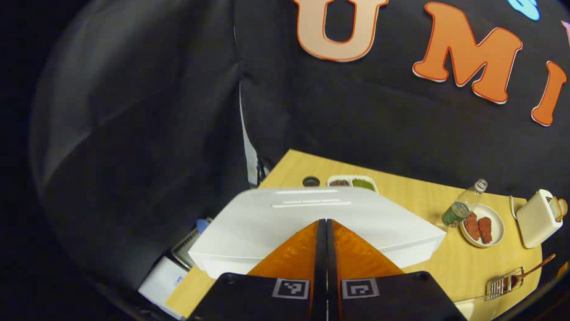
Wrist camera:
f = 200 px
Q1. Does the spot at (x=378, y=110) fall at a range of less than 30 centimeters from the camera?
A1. No.

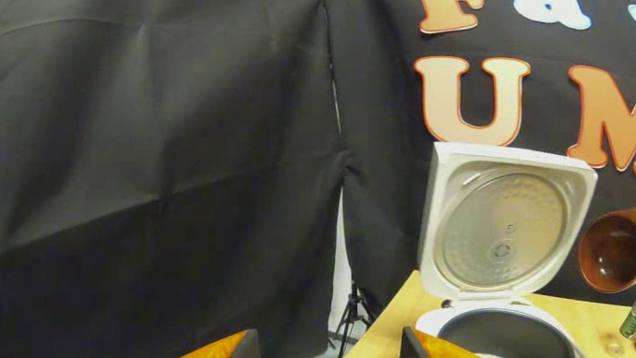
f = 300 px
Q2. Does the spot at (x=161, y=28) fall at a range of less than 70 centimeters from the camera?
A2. Yes.

